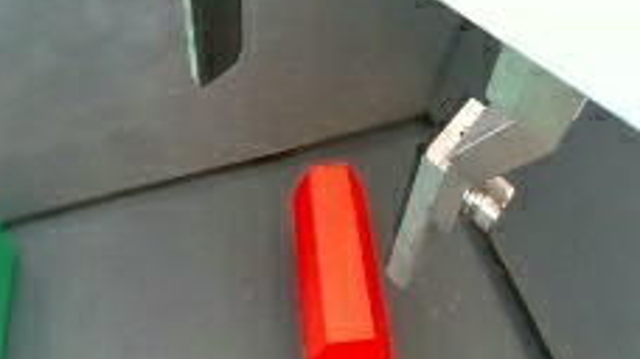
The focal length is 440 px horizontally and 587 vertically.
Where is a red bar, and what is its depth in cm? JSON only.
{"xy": [343, 323], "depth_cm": 24.4}
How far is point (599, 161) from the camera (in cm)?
26.8
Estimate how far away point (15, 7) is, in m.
0.320
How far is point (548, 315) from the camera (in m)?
0.270
